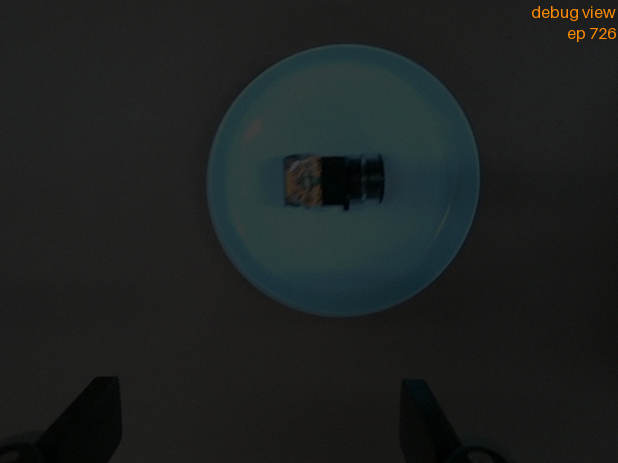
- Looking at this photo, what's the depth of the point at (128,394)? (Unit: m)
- Roughly 0.368 metres
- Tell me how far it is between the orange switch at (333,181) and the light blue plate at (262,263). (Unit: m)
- Roughly 0.081 metres
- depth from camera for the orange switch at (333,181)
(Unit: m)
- Roughly 0.312 metres
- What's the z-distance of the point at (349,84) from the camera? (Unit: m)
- Roughly 0.324 metres
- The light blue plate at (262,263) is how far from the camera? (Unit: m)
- Roughly 0.343 metres
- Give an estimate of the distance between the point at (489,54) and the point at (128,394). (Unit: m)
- Roughly 0.368 metres
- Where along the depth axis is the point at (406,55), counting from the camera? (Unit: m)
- Roughly 0.330 metres
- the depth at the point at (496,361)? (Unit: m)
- Roughly 0.375 metres
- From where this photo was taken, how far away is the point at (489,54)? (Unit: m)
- Roughly 0.332 metres
